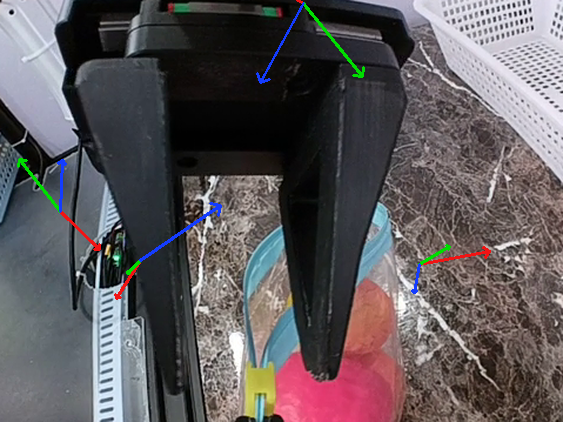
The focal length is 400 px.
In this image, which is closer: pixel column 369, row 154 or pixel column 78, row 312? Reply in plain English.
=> Pixel column 369, row 154 is the nearer one.
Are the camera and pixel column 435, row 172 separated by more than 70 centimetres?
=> no
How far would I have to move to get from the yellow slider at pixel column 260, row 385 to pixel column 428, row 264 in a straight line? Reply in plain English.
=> About 29.1 centimetres.
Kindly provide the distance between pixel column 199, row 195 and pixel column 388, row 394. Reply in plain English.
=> Straight line: 36.7 centimetres.
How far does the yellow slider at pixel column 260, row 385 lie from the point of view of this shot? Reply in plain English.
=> I'd say 9.8 centimetres.
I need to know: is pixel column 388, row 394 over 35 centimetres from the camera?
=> no
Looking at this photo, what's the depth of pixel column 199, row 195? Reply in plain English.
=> Its depth is about 49.5 centimetres.
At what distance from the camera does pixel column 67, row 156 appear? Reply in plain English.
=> Maybe 66.9 centimetres.
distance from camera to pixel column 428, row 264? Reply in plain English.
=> The camera is 35.2 centimetres from pixel column 428, row 264.
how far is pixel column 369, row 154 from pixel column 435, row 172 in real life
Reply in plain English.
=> Around 35.3 centimetres, point to point.
